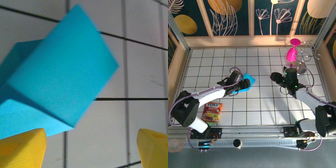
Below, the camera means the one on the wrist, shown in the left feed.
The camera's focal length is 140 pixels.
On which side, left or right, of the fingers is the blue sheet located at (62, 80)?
Left
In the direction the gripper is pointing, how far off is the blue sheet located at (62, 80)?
About 6.7 centimetres
